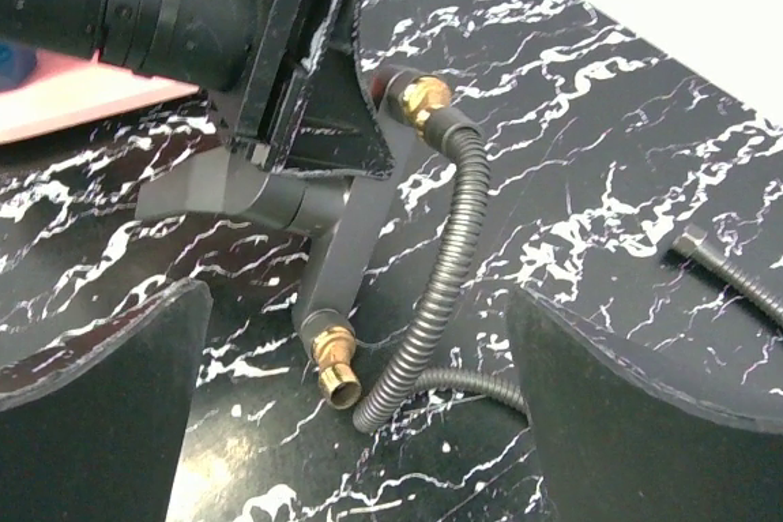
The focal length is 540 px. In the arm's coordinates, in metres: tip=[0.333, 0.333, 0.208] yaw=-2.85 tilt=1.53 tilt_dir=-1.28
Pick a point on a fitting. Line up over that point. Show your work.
Fitting: pixel (334, 345)
Where the gripper would land: (353, 472)
Gap right in the image ≈ -0.009 m
Gap up in the image ≈ 0.053 m
Image right, in the arm's axes = (cos(yaw), sin(yaw)) = (cos(-2.85), sin(-2.85)) = (-0.958, -0.287)
Image up, in the arm's axes = (-sin(yaw), cos(yaw)) = (0.287, -0.958)
Move = gap right × image right + gap up × image up = -0.009 × (-0.958, -0.287) + 0.053 × (0.287, -0.958) = (0.024, -0.048) m
New position = tip + move = (0.333, 0.333) + (0.024, -0.048) = (0.357, 0.285) m
Distance to move = √(0.024² + (-0.048)²) = 0.054 m
Already lined up (within 0.02 m)? 0.054 ≥ 0.02, so no
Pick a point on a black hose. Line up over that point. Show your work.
Black hose: pixel (492, 386)
Where the gripper would land: (353, 472)
Gap right in the image ≈ 0.085 m
Gap up in the image ≈ 0.047 m
Image right, in the arm's axes = (cos(yaw), sin(yaw)) = (cos(-2.85), sin(-2.85)) = (-0.958, -0.287)
Image up, in the arm's axes = (-sin(yaw), cos(yaw)) = (0.287, -0.958)
Move = gap right × image right + gap up × image up = 0.085 × (-0.958, -0.287) + 0.047 × (0.287, -0.958) = (-0.068, -0.069) m
New position = tip + move = (0.333, 0.333) + (-0.068, -0.069) = (0.265, 0.264) m
Distance to move = √((-0.068)² + (-0.069)²) = 0.097 m
Already lined up (within 0.02 m)? 0.097 ≥ 0.02, so no
